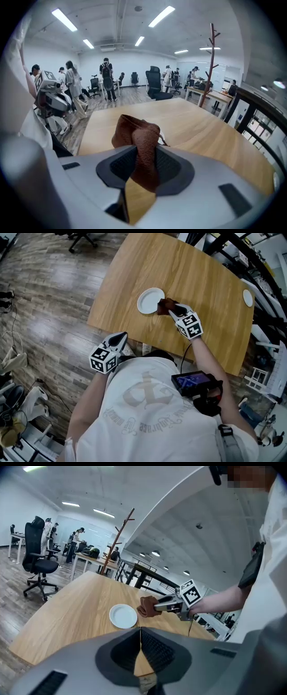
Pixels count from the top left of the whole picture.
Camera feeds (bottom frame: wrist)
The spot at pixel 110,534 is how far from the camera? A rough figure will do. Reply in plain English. Roughly 418cm from the viewpoint.
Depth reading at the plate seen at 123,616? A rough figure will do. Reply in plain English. Its depth is about 33cm.
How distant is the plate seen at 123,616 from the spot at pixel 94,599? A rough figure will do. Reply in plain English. About 17cm, straight-line.
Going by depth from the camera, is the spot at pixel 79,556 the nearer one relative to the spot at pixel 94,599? Nope
